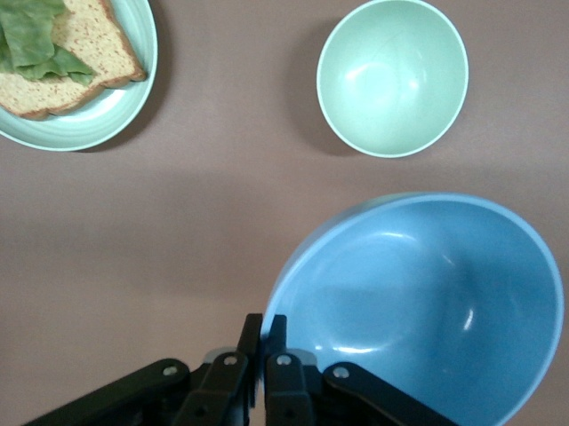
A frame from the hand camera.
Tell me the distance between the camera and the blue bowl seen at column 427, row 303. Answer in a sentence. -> The distance between the lens and the blue bowl seen at column 427, row 303 is 187 millimeters.
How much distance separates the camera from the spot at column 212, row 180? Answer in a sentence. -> From the lens, the spot at column 212, row 180 is about 369 millimeters away.
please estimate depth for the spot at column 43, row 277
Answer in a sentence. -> From the lens, the spot at column 43, row 277 is about 385 millimeters away.
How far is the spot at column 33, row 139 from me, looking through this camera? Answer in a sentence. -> From the viewpoint of this photo, the spot at column 33, row 139 is 335 millimeters away.
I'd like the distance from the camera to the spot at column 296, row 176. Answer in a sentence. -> From where the picture was taken, the spot at column 296, row 176 is about 371 millimeters away.
